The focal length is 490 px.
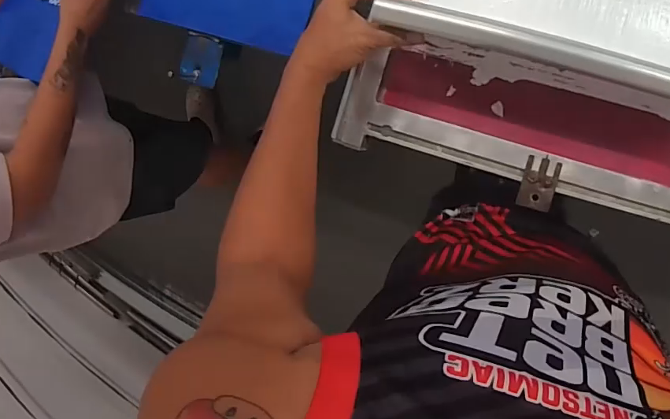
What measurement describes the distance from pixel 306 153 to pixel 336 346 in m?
0.25

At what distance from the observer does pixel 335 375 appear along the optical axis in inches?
8.41

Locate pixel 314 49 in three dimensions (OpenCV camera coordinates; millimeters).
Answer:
(-22, -147, 434)

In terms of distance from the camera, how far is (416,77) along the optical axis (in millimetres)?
544

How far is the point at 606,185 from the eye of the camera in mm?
460

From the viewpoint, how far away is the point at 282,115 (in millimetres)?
441

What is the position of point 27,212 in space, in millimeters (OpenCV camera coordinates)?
(-447, 31, 599)

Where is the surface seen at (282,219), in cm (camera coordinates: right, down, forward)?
(-4.5, 1.0, 41.3)

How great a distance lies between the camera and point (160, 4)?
0.70 m

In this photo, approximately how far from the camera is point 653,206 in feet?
1.46

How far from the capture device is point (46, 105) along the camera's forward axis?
0.61 metres

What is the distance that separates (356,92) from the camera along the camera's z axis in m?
0.55

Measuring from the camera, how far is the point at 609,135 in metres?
0.47

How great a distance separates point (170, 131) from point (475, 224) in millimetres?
931
